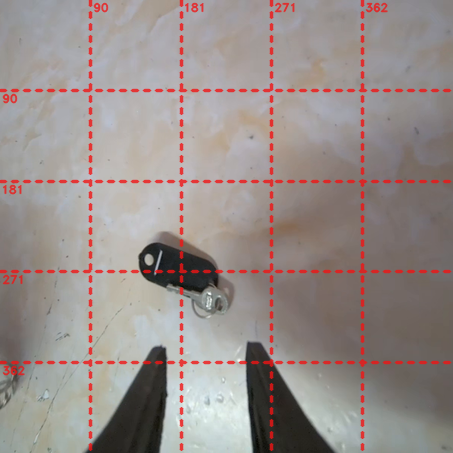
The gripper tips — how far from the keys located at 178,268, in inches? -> Something like 2.2 inches.
